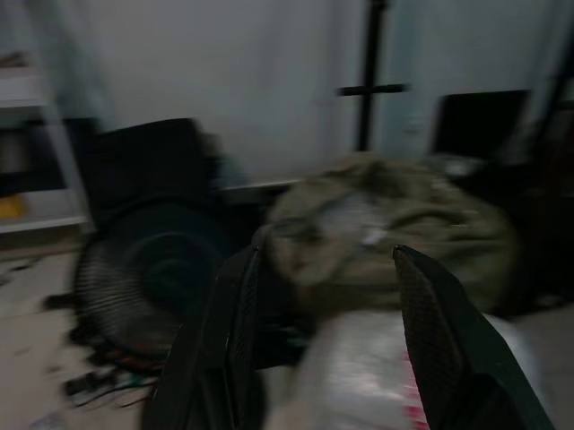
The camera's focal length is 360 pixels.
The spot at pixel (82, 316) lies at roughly 61.4 cm from the camera.
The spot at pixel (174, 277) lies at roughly 68.1 cm from the camera.
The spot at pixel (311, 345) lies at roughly 89.7 cm from the camera.
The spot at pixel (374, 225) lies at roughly 87.8 cm from the camera.
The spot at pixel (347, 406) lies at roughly 71.7 cm from the camera.
